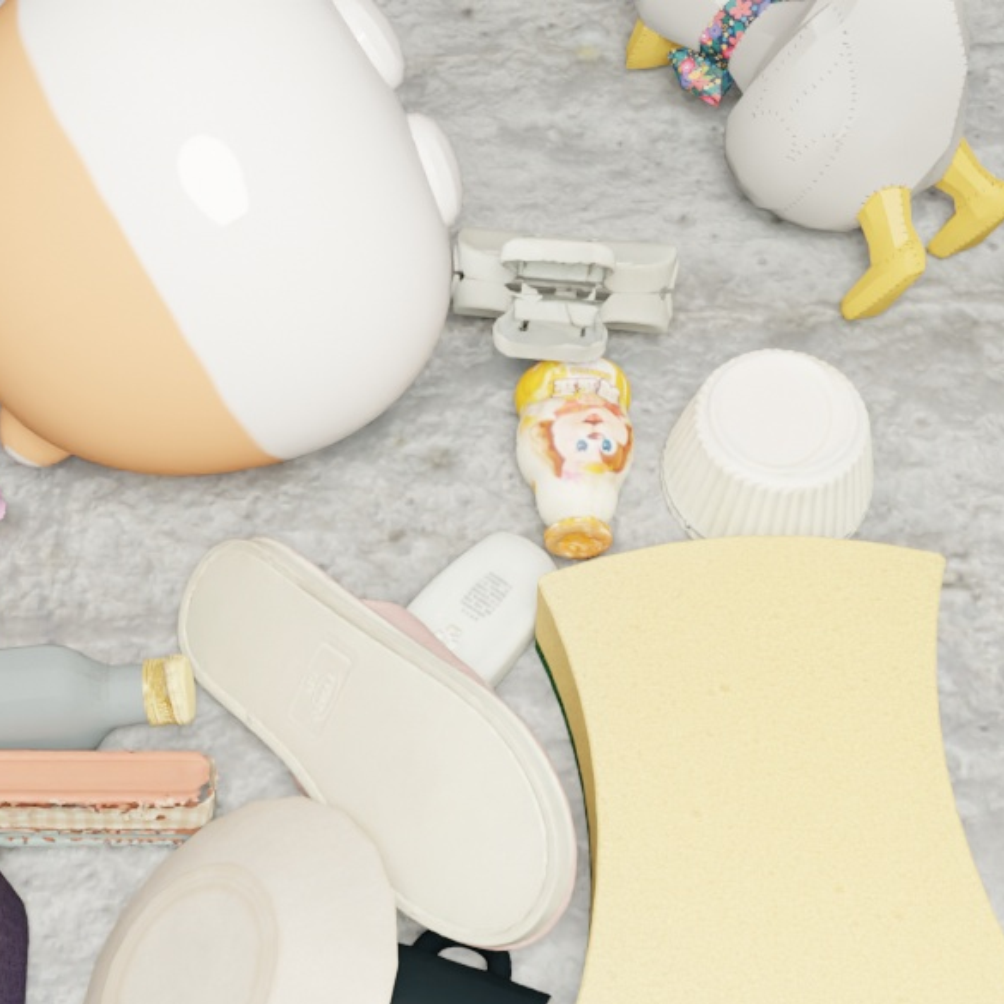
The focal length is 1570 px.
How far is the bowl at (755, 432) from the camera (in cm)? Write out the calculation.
Edge pixels: (661, 460), (874, 459)
Physical size across the line of sight ~ 11.3 cm
Size in pixels = sqrt((874 - 661)**2 + (460 - 459)**2) = 213 px
Depth = focal length * physical size / size in pixels = 1570 * 11.3 / 213 = 83.3 cm
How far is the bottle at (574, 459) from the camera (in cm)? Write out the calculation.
Edge pixels: (574, 363), (574, 560)
Physical size across the line of sight ~ 10.4 cm
Size in pixels = 560 - 363 = 197 px
Depth = focal length * physical size / size in pixels = 1570 * 10.4 / 197 = 82.9 cm
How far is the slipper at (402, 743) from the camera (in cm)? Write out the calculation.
Edge pixels: (220, 543), (555, 925)
Physical size across the line of sight ~ 24.2 cm
Size in pixels = sqrt((555 - 220)**2 + (925 - 543)**2) = 508 px
Depth = focal length * physical size / size in pixels = 1570 * 24.2 / 508 = 74.8 cm
